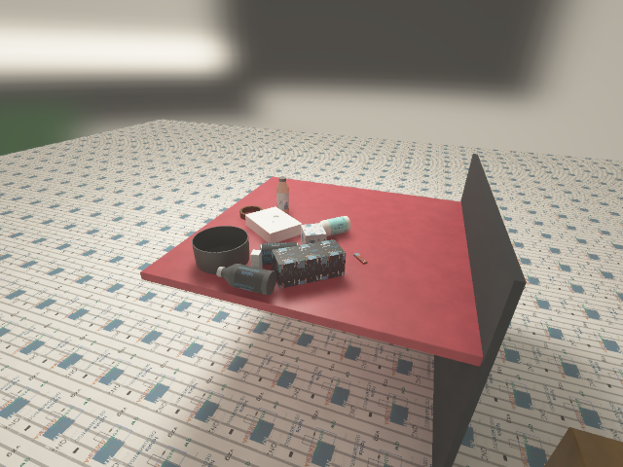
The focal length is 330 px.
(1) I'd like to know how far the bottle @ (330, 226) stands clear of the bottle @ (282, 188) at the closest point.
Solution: 220 mm
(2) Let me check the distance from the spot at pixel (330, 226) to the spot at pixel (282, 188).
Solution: 289 mm
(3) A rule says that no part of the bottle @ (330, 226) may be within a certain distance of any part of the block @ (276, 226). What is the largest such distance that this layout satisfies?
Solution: 38 mm
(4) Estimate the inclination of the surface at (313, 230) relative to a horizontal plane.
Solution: 1 deg
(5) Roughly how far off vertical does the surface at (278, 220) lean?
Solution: 89 deg
